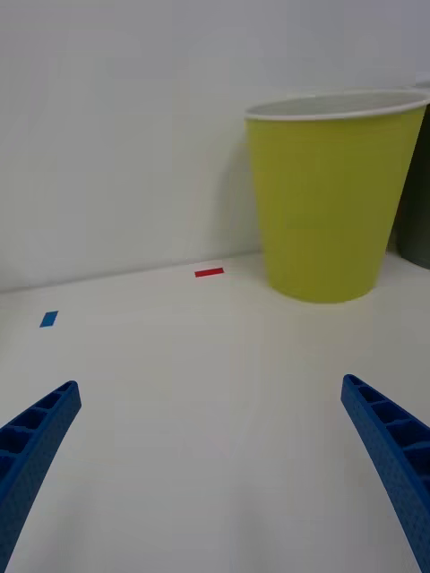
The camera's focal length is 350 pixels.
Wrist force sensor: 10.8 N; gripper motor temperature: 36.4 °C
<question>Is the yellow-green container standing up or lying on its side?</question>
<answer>It is standing upright.</answer>
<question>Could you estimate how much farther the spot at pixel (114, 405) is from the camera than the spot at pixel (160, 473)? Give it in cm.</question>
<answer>7.2 cm behind.</answer>
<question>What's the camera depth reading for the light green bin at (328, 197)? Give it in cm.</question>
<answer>37.6 cm from the camera.</answer>
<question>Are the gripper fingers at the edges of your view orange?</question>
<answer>No, they're blue.</answer>
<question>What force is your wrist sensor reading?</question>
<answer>10.8 N</answer>
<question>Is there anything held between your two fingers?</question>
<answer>No, the space between my fingers is empty.</answer>
